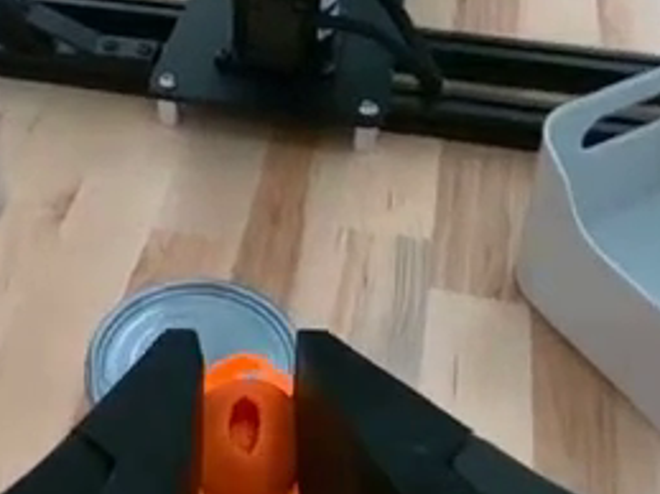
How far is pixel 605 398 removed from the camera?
35.8 cm

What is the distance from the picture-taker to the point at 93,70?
1.488 feet

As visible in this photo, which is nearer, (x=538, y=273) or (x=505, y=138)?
(x=538, y=273)

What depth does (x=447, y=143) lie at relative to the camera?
45.6cm

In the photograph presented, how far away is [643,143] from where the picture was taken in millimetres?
401

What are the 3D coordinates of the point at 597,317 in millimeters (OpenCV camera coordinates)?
(101, 27, 350)

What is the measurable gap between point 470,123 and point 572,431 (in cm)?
17.4

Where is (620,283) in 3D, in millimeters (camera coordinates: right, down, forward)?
(104, 13, 330)

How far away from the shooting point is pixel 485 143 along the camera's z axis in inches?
18.04

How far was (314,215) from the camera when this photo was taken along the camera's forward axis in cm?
41.1

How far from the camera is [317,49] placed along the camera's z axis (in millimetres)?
442

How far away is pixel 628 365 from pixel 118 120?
274 millimetres

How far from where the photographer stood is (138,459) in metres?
0.068

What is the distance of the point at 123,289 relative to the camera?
0.367 metres

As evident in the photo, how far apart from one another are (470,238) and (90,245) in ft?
0.589

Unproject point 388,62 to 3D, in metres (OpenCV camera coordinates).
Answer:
(0.029, -0.099, 0.456)

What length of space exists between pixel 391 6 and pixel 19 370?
0.266 m

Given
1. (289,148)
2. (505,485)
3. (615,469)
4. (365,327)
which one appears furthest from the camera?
(289,148)

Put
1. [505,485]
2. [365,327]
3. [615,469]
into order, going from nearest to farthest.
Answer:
1. [505,485]
2. [615,469]
3. [365,327]

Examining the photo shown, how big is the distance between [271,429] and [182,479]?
0.030m

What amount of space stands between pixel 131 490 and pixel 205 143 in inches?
15.20

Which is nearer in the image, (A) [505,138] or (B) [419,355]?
(B) [419,355]
